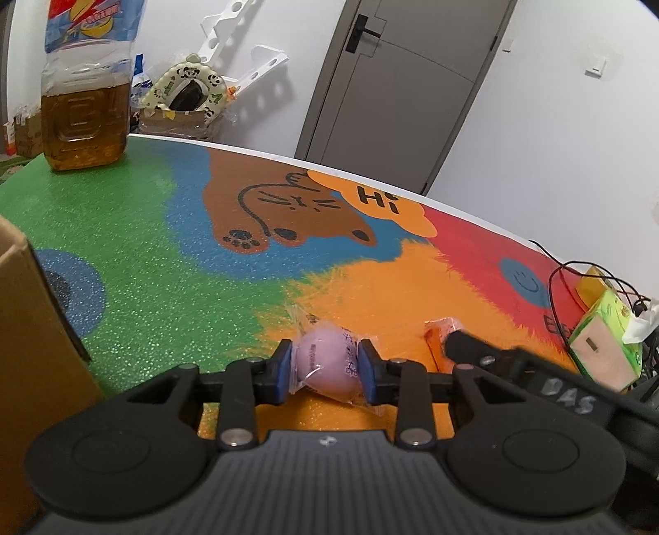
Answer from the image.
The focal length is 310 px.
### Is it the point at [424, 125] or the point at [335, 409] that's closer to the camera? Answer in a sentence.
Measured from the camera, the closer of the point at [424, 125] and the point at [335, 409] is the point at [335, 409].

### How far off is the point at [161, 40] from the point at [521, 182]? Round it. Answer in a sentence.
Measured in 3D, the distance from the point at [521, 182] to the point at [161, 40] is 199 cm.

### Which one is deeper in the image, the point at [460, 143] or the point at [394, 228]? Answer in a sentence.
Between the point at [394, 228] and the point at [460, 143], the more distant from the lens is the point at [460, 143].

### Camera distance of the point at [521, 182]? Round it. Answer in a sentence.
The point at [521, 182] appears at a camera distance of 104 cm.

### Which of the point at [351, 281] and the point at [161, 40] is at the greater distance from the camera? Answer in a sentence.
Between the point at [351, 281] and the point at [161, 40], the one lying at greater depth is the point at [161, 40].

